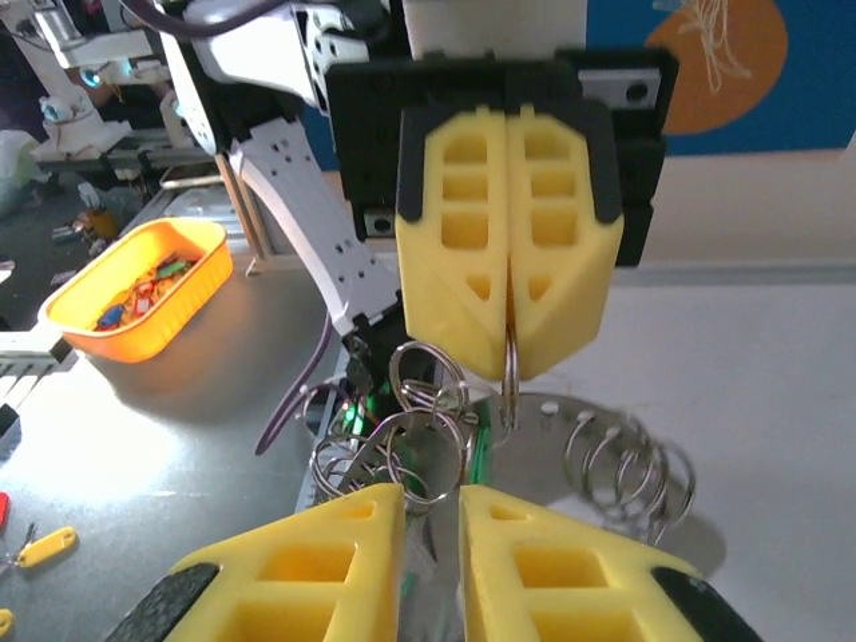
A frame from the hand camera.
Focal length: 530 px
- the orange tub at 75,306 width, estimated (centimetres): 24.4
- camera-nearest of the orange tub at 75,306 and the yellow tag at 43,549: yellow tag
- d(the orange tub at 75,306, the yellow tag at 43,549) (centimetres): 33.0
